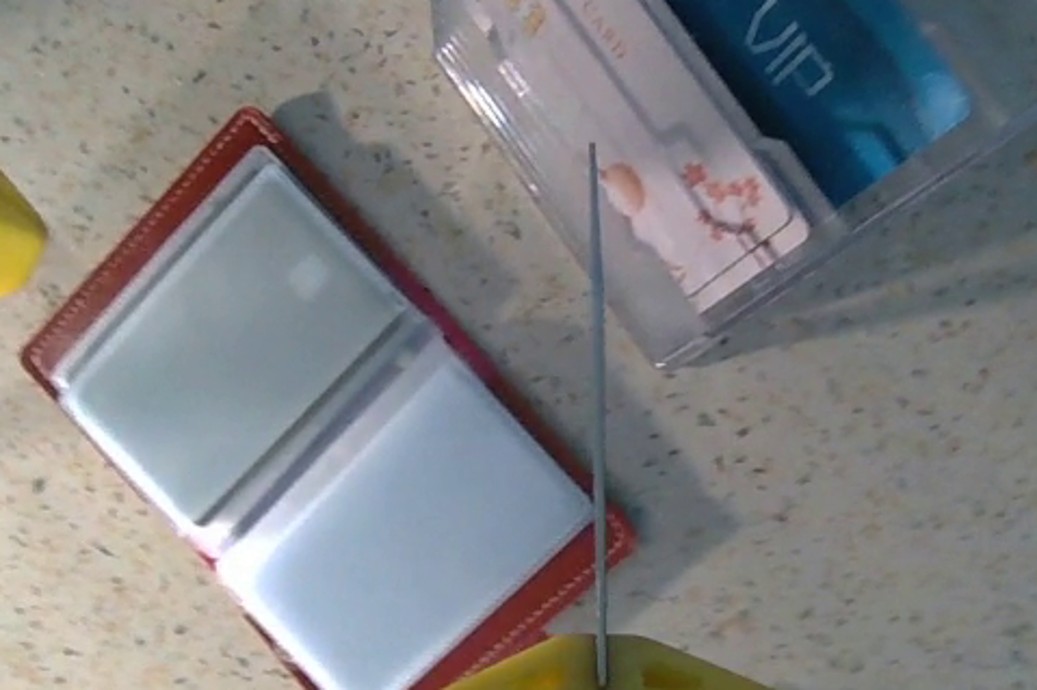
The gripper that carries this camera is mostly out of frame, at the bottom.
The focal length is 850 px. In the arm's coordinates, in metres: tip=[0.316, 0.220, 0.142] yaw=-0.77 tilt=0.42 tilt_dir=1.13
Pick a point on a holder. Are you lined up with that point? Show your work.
Holder: at (310, 422)
Going straight down, the gripper lands at: (673, 464)
Offset right in the picture ≈ -0.097 m
Offset up in the picture ≈ 0.011 m
Picture right, in the arm's axes = (cos(yaw), sin(yaw)) = (cos(-0.77), sin(-0.77)) = (0.718, -0.696)
Picture up, in the arm's axes = (-sin(yaw), cos(yaw)) = (0.696, 0.718)
Move = offset right × picture right + offset up × picture up = -0.097 × (0.718, -0.696) + 0.011 × (0.696, 0.718) = (-0.062, 0.075) m
Target = tip + move = (0.316, 0.220) + (-0.062, 0.075) = (0.254, 0.295) m
Length of the move = √((-0.062)² + 0.075²) = 0.097 m
Lined up (within 0.02 m)? 0.097 ≥ 0.02, so no
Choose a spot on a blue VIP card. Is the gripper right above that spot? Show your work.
Blue VIP card: at (795, 22)
Going straight down, the gripper lands at: (673, 464)
Offset right in the picture ≈ 0.027 m
Offset up in the picture ≈ 0.096 m
Picture right, in the arm's axes = (cos(yaw), sin(yaw)) = (cos(-0.77), sin(-0.77)) = (0.718, -0.696)
Picture up, in the arm's axes = (-sin(yaw), cos(yaw)) = (0.696, 0.718)
Move = offset right × picture right + offset up × picture up = 0.027 × (0.718, -0.696) + 0.096 × (0.696, 0.718) = (0.086, 0.050) m
Target = tip + move = (0.316, 0.220) + (0.086, 0.050) = (0.402, 0.270) m
Length of the move = √(0.086² + 0.050²) = 0.099 m
Lined up (within 0.02 m)? 0.099 ≥ 0.02, so no
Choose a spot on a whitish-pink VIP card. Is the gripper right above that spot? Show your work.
Whitish-pink VIP card: at (641, 130)
Going straight down, the gripper lands at: (673, 464)
Offset right in the picture ≈ -0.004 m
Offset up in the picture ≈ 0.079 m
Picture right, in the arm's axes = (cos(yaw), sin(yaw)) = (cos(-0.77), sin(-0.77)) = (0.718, -0.696)
Picture up, in the arm's axes = (-sin(yaw), cos(yaw)) = (0.696, 0.718)
Move = offset right × picture right + offset up × picture up = -0.004 × (0.718, -0.696) + 0.079 × (0.696, 0.718) = (0.052, 0.060) m
Target = tip + move = (0.316, 0.220) + (0.052, 0.060) = (0.368, 0.280) m
Length of the move = √(0.052² + 0.060²) = 0.079 m
Lined up (within 0.02 m)? 0.079 ≥ 0.02, so no
